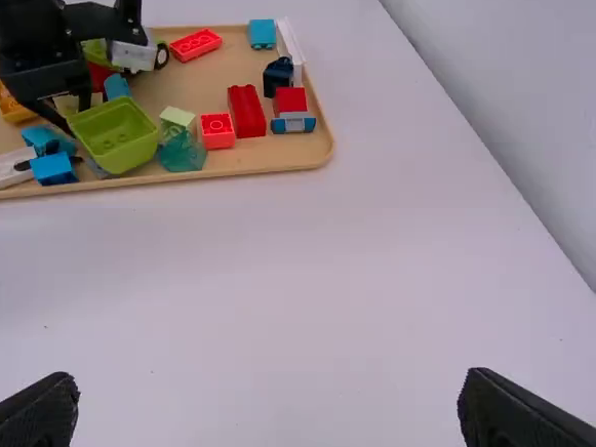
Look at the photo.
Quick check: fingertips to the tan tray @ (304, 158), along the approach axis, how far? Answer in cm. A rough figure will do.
35 cm
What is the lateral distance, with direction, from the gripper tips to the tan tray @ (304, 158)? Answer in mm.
35 mm to the right
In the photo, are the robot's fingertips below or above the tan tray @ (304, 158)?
below
